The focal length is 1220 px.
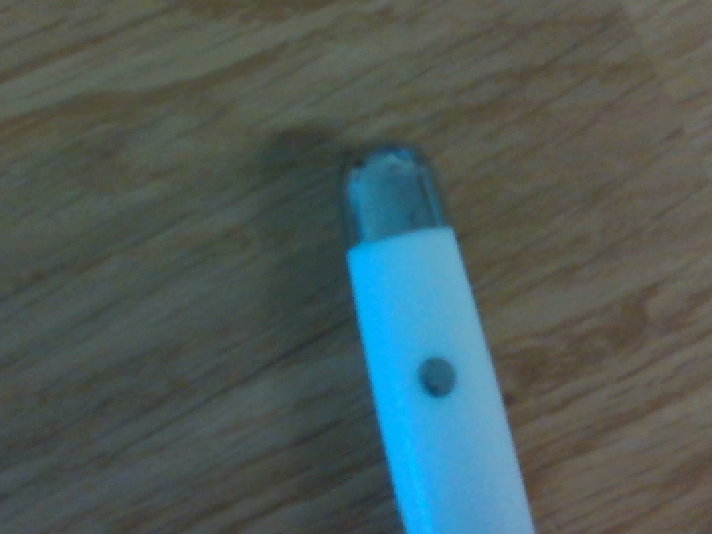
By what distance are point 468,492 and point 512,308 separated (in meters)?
0.027

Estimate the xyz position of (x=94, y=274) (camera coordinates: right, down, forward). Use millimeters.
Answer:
(-33, 1, 153)

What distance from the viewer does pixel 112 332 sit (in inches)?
6.00

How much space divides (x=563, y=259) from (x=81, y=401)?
63 mm

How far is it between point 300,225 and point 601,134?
4.1 centimetres

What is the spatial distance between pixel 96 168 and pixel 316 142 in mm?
29

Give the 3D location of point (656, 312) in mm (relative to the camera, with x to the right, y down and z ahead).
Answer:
(37, 6, 158)

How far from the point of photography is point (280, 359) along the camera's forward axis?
6.04 inches

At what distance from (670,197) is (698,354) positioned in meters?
0.020

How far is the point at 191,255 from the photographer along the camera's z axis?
0.154m

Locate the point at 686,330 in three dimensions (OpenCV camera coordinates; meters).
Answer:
(0.041, 0.008, 0.158)

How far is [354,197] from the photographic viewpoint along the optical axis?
0.149 metres

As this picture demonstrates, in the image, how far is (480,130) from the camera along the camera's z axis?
16.0 centimetres

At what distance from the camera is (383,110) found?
0.522 feet

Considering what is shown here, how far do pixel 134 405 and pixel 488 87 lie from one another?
0.200ft

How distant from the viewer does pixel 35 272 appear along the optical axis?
0.153m

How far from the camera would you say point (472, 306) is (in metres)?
0.146

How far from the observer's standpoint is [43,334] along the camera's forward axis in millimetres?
152
